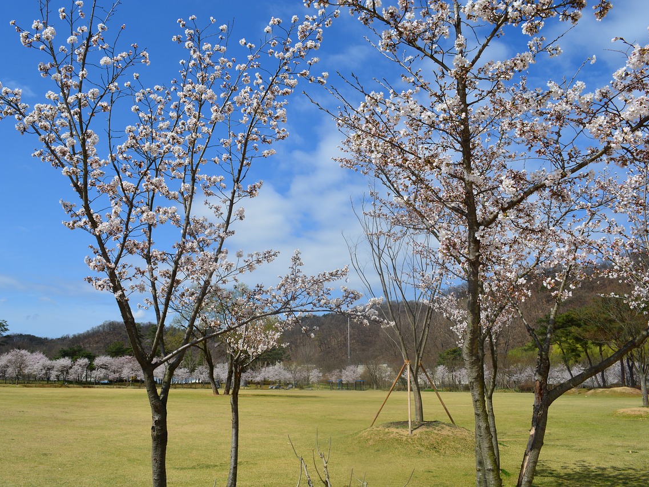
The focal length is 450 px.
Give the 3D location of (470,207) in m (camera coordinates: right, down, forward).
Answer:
(1.35, -0.33, 4.20)

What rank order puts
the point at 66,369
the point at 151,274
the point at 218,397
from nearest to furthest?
the point at 151,274 < the point at 218,397 < the point at 66,369

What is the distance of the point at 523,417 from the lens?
830 inches

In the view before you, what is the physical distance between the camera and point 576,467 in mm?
10516

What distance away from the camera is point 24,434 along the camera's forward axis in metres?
13.9

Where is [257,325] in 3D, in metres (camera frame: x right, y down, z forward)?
(-1.68, 2.04, 11.15)

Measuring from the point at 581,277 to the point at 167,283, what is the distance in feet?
19.4

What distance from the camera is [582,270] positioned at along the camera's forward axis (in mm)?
7218

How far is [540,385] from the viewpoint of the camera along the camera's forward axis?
5.61 metres

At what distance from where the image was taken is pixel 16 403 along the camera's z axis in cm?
2416

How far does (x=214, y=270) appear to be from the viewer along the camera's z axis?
226 inches

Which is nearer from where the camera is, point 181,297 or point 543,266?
point 181,297

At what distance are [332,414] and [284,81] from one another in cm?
1989

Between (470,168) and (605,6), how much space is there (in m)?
1.70

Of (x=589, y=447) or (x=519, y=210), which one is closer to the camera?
(x=519, y=210)

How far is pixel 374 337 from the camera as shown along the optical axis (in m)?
69.1

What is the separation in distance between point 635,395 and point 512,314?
115 feet

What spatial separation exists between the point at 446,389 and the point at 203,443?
158ft

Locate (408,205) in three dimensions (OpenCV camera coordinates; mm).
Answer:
(920, -411, 4931)

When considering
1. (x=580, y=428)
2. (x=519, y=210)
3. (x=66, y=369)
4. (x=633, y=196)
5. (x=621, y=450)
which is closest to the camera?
(x=519, y=210)

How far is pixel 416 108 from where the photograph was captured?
13.6 feet

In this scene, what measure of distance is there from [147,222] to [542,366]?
5.22m

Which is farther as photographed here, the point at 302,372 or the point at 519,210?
the point at 302,372
